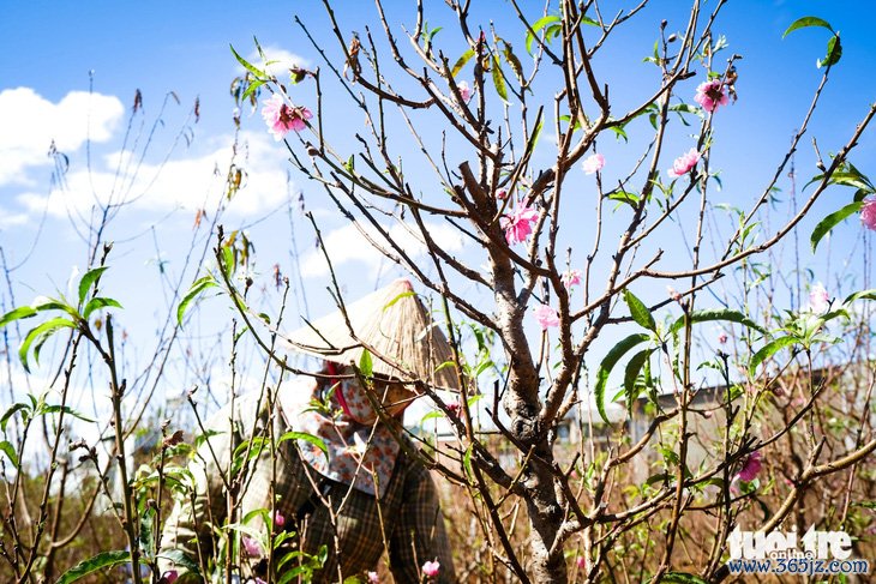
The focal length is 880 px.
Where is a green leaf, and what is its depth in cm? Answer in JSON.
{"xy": [717, 317], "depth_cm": 110.5}
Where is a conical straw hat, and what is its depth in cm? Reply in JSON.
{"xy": [383, 337], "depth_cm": 191.6}
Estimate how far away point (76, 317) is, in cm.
103.3
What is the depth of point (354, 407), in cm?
227.1
